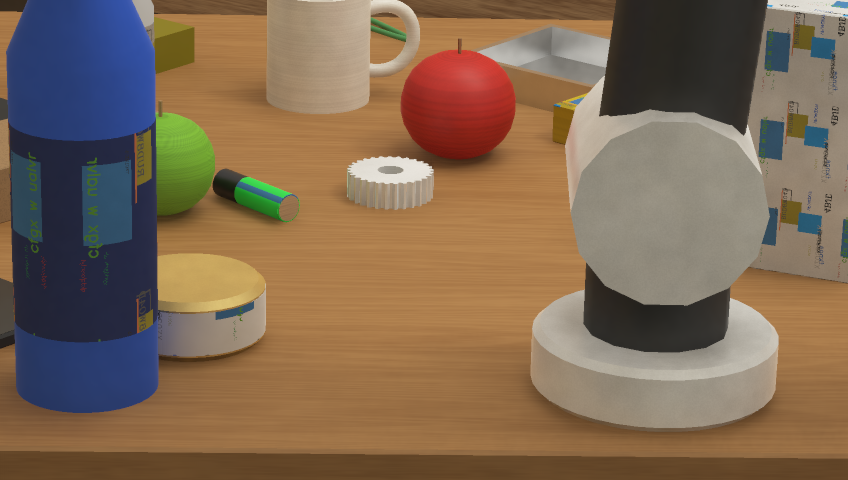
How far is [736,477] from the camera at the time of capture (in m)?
1.424

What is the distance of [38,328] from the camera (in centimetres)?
143.9

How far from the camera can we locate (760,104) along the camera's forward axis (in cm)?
164.0

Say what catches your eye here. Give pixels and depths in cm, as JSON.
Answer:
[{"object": "mug", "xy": [328, 52], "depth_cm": 193.1}, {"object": "battery", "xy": [256, 195], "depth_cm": 173.9}]

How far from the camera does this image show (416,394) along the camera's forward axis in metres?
1.483

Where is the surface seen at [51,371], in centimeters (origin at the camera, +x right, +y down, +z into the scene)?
(-19.5, 6.9, 144.4)

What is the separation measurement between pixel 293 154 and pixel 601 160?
0.492 m

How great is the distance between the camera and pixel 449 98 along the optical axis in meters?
1.817

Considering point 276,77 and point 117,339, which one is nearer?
point 117,339

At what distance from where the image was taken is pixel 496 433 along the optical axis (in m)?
1.437

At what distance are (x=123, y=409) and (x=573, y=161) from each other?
270 mm

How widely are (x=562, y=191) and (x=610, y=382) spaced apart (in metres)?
0.380

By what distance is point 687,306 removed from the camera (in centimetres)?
144.7

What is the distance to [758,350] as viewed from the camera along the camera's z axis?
1.460 metres

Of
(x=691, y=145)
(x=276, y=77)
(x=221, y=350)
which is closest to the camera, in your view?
(x=691, y=145)

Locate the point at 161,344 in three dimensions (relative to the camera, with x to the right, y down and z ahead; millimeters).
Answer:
(-143, 57, 1511)

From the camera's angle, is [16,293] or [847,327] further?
[847,327]

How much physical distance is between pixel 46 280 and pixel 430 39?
29.62 inches
